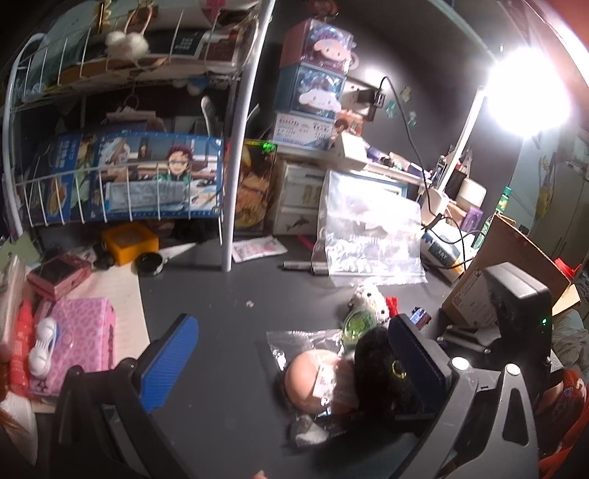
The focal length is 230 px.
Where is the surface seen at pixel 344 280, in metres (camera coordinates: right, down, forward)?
(0.073, 0.045, 0.316)

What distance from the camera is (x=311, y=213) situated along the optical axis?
1.280 ft

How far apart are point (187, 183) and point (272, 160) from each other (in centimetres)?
13.9

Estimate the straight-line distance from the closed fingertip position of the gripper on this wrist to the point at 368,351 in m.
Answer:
0.094

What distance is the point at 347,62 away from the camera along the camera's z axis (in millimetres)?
267

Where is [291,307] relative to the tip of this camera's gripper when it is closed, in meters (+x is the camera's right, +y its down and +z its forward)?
(-0.002, 0.035, 0.136)

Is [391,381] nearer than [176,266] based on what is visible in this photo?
Yes

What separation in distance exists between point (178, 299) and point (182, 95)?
1.240 feet

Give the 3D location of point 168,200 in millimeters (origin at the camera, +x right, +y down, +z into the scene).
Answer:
(-143, -56, 224)

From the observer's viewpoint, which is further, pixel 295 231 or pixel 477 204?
pixel 477 204

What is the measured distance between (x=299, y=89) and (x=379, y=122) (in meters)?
0.308

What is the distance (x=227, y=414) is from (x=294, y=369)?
0.073 meters

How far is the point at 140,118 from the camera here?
0.681 ft

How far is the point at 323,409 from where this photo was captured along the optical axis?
0.154 meters

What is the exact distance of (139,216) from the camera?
21.9cm

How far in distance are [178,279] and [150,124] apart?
0.209m

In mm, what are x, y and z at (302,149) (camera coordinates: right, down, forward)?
(14, -156, 327)

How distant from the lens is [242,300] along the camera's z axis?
25.8 cm

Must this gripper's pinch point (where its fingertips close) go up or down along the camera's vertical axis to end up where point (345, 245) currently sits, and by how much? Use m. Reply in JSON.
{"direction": "up", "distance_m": 0.040}

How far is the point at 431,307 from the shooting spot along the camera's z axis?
0.311 m

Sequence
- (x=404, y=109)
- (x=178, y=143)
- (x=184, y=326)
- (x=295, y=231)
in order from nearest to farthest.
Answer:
1. (x=184, y=326)
2. (x=178, y=143)
3. (x=295, y=231)
4. (x=404, y=109)

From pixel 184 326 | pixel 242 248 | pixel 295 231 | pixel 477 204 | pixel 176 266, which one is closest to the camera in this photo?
pixel 184 326

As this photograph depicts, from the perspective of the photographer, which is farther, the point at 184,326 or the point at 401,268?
the point at 401,268

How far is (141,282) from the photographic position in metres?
0.237

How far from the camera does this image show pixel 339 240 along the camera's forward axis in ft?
1.078

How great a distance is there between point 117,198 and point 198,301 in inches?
6.26

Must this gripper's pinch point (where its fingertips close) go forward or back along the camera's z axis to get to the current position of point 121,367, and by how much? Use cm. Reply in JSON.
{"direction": "back", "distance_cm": 7.2}
